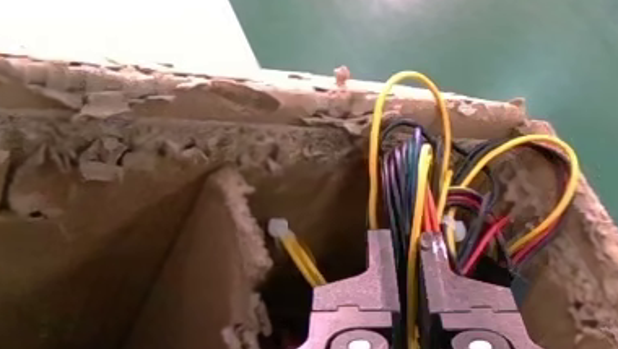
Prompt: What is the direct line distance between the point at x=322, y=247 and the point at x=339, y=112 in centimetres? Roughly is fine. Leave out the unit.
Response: 5

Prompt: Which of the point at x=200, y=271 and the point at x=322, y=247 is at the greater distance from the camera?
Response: point at x=322, y=247

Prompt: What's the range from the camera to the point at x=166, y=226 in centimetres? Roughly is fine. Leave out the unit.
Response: 18

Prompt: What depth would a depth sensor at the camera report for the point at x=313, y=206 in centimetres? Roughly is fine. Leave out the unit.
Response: 20

